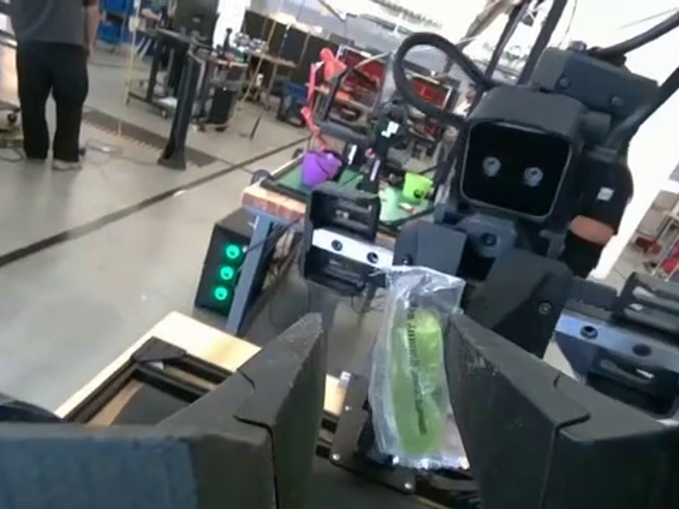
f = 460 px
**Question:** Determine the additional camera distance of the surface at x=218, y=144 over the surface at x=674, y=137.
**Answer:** ~1.170 m

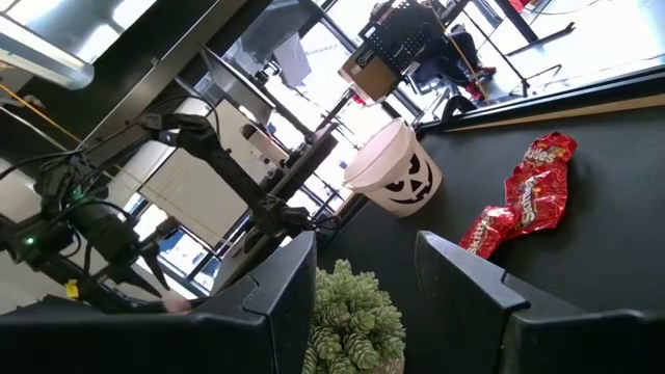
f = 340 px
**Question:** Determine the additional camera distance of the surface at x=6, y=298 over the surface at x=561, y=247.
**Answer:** ~2.286 m

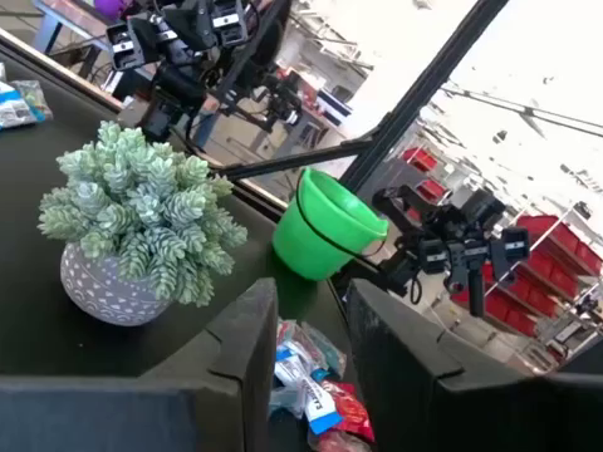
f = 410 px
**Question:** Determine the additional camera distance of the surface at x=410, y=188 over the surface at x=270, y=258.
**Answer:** ~0.479 m

